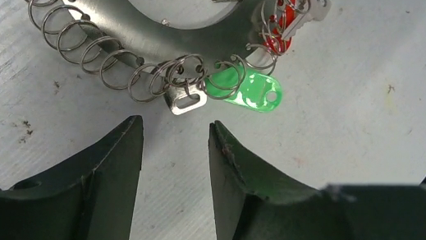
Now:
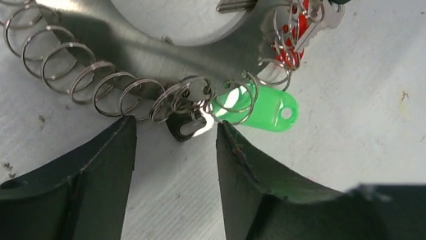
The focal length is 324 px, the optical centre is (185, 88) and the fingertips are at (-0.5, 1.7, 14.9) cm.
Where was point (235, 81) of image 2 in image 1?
[225, 62]
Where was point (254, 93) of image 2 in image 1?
[242, 73]
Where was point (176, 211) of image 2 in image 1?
[171, 178]
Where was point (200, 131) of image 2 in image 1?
[194, 106]
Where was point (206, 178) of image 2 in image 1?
[199, 150]
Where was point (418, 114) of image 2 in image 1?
[404, 107]
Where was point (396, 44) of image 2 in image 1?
[382, 40]
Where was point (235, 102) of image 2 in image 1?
[225, 81]
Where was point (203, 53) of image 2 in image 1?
[198, 36]
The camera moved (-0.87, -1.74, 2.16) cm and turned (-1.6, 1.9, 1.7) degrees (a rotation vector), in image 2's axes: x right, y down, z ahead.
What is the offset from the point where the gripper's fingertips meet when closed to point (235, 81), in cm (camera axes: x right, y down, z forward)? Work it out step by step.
Same point in image 1: (225, 62)
Lens distortion: small
With the camera's turn undone = (225, 62) rotated by (1.6, -1.9, -1.7) degrees = (213, 52)
Parallax in y = 52 - 81 = -29 px
Pixels from centre = 52 - 88 = -36 px
Depth = (focal length * move down - pixels from centre * move ahead) / parallax = (324 * (-1.74) - (-36) * 2.16) / (-29) = (-563.76 - (-77.76)) / (-29) = -486 / (-29) = 16.8 cm
Right of the camera = (x - centre x) * depth / focal length = (235 - 185) * 16.8 / 324 = 2.6 cm
Down from the camera = (y - centre y) * depth / focal length = (81 - 88) * 16.8 / 324 = -0.4 cm
From the fingertips = (right, down, depth) - fingertips = (2.6, -0.4, 16.8) - (-0.5, 1.7, 14.9) = (3.1, -2.1, 1.9) cm
Would the fingertips close on that exact spot? no
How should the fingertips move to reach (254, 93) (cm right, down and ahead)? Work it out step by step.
Same point in image 1: (242, 73)
Lens distortion: small
With the camera's turn undone = (242, 73) rotated by (1.6, -1.9, -1.7) degrees = (230, 63)
Parallax in y = 63 - 93 = -30 px
Pixels from centre = 63 - 88 = -25 px
Depth = (focal length * move down - pixels from centre * move ahead) / parallax = (324 * (-1.74) - (-25) * 2.16) / (-30) = (-563.76 - (-54)) / (-30) = -509.76 / (-30) = 17.0 cm
Right of the camera = (x - centre x) * depth / focal length = (254 - 185) * 17.0 / 324 = 3.6 cm
Down from the camera = (y - centre y) * depth / focal length = (93 - 88) * 17.0 / 324 = 0.3 cm
From the fingertips = (right, down, depth) - fingertips = (3.6, 0.3, 17.0) - (-0.5, 1.7, 14.9) = (4.1, -1.4, 2.1) cm
Would the fingertips close on that exact spot? no
